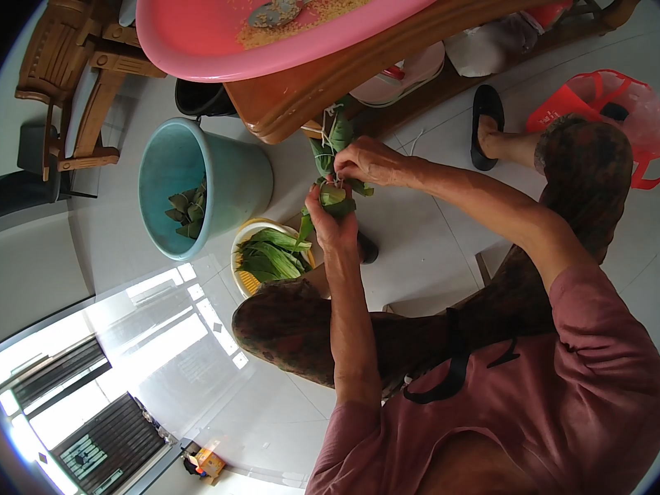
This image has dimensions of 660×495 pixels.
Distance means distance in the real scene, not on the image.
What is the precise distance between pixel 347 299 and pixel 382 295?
1.278 ft

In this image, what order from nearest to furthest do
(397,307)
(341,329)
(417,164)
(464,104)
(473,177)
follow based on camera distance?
1. (473,177)
2. (417,164)
3. (341,329)
4. (464,104)
5. (397,307)

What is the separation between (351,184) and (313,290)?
203 millimetres

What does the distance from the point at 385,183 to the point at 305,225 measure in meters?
0.138

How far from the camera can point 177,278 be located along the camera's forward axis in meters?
4.333

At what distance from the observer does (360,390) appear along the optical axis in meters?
0.309

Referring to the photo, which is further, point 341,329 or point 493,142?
point 493,142

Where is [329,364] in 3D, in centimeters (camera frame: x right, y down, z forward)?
(-0.4, 19.1, 38.3)

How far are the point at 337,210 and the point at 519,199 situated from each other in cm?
25.8

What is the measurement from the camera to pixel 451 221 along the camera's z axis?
0.616m

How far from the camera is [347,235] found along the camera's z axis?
38.1cm

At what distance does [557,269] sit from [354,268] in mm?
275

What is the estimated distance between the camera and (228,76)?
0.489 feet

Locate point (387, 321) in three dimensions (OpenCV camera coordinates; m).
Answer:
(0.097, 0.129, 0.418)

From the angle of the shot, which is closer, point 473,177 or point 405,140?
point 473,177

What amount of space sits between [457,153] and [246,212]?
1.907 feet

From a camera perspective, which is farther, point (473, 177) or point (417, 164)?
point (417, 164)

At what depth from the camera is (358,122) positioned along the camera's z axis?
0.563 metres

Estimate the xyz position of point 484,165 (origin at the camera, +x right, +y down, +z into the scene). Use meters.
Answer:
(0.372, -0.198, 0.510)

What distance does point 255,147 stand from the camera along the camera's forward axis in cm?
68.5

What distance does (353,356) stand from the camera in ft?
1.130

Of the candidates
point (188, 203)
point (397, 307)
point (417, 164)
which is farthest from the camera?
point (397, 307)

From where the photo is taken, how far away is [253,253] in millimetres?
787
